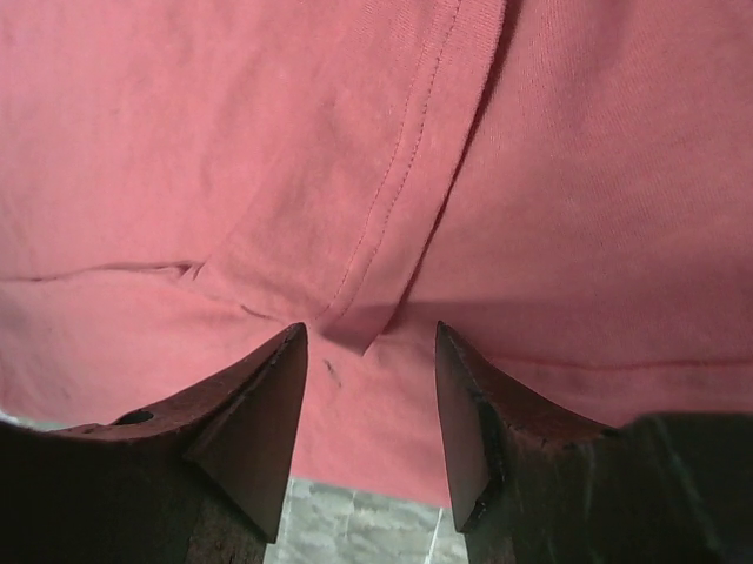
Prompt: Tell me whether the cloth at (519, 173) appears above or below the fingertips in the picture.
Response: above

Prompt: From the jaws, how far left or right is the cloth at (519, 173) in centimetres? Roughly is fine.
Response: right 4 cm

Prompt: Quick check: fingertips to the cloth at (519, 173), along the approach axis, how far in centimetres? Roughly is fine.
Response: approximately 2 cm

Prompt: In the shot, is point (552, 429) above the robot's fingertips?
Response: no

